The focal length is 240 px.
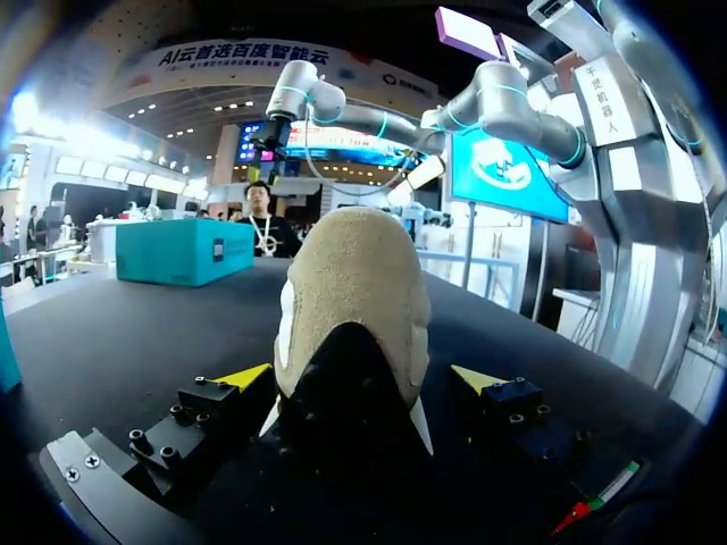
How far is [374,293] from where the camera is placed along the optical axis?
0.081m

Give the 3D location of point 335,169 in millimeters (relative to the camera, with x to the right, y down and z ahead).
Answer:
(-726, -3047, 6262)

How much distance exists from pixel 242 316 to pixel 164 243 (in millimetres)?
294

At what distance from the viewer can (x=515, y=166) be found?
133.9 centimetres

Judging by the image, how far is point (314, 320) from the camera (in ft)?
0.270

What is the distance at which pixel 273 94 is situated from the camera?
47.6 centimetres

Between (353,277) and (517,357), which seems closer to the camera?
(353,277)

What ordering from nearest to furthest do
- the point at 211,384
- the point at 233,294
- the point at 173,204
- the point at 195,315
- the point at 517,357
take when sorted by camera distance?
1. the point at 211,384
2. the point at 517,357
3. the point at 195,315
4. the point at 233,294
5. the point at 173,204

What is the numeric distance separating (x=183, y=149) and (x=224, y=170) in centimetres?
148.9

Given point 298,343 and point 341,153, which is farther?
point 341,153

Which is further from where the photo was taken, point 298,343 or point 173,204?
point 173,204

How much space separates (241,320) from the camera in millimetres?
281

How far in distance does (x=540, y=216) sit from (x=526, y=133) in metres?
1.430

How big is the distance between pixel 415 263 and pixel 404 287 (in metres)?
0.011

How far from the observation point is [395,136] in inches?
27.31

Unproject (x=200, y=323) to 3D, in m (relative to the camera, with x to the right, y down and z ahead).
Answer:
(-0.202, 0.057, 0.250)

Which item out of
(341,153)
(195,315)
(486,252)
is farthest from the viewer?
(341,153)

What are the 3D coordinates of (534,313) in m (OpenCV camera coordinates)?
(1.443, 0.299, 1.616)

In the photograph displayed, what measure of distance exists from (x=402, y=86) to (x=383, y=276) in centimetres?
710.4

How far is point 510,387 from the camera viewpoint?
7.0 cm

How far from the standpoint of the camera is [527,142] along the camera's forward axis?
37.3cm

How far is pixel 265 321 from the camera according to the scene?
291mm

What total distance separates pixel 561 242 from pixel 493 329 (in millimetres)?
2007
